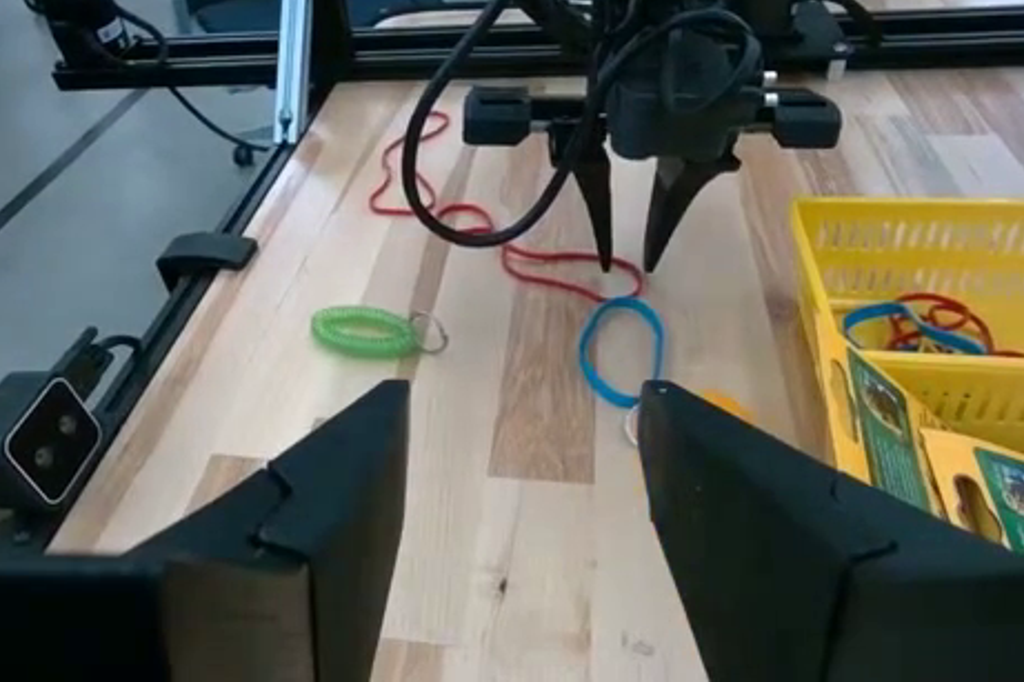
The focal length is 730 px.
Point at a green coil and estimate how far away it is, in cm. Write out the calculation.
Position in the image: (369, 334)
Endpoints: (312, 333), (416, 333)
Size in pixels = 416 - 312 = 104 px
Actual size ≈ 5.7 cm
Distance = focal length · actual size / size in pixels = 730 · 5.7 / 104 = 40.0 cm
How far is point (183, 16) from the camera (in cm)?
177.5
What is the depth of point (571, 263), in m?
0.42
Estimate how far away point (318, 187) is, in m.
0.51
